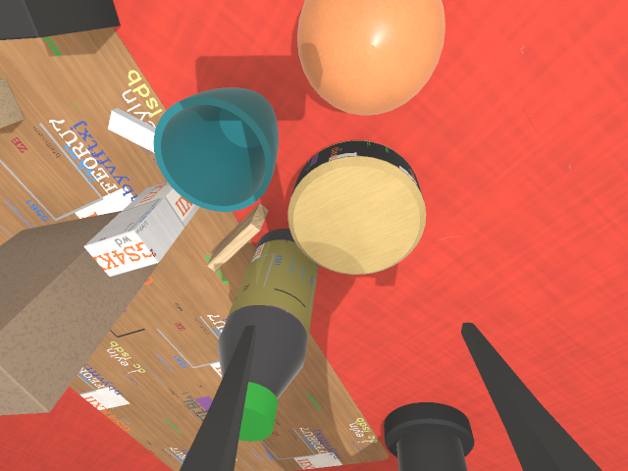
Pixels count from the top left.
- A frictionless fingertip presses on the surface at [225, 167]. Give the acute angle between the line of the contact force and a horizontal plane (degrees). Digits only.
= 10
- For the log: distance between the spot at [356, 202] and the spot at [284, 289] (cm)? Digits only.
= 6.8
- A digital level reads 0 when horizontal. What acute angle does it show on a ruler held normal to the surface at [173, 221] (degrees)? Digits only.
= 0
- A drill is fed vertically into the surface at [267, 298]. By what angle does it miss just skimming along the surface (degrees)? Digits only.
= 0
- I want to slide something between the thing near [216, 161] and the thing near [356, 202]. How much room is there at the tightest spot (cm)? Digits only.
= 2.0
